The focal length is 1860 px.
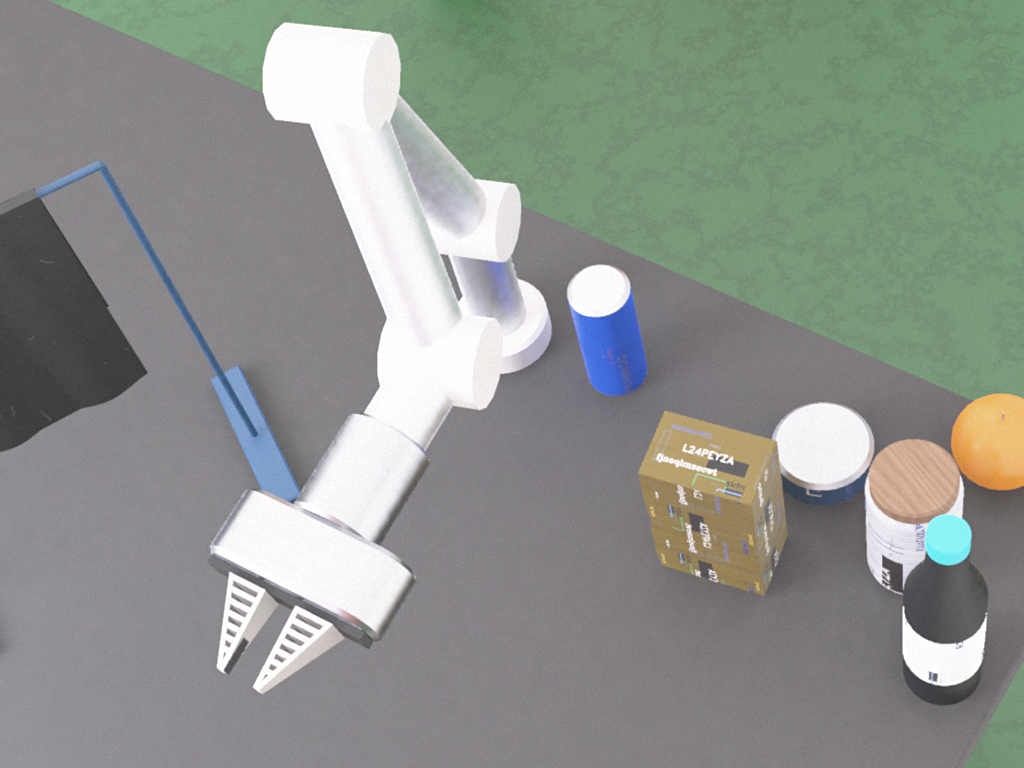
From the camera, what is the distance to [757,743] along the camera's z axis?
1.45 m

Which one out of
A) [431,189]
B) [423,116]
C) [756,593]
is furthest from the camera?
[423,116]

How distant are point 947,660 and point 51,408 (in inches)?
28.94

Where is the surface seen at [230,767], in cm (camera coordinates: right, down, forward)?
(-23.0, 31.4, 152.0)

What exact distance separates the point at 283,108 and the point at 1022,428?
647 mm

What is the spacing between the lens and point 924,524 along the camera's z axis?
1.40m

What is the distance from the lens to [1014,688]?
2064 millimetres

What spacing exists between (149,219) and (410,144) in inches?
23.17

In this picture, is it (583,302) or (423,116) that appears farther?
(423,116)

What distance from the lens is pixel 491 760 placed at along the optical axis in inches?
58.41

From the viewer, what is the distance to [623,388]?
5.349ft

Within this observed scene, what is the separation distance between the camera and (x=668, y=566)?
154.5 cm

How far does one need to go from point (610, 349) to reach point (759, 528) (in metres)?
0.23

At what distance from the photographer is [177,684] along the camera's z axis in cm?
156.9

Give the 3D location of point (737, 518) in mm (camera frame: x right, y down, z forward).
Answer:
(172, 102, 1416)

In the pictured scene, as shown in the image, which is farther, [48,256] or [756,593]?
[756,593]

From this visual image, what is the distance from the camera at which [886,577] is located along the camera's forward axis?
148.1cm
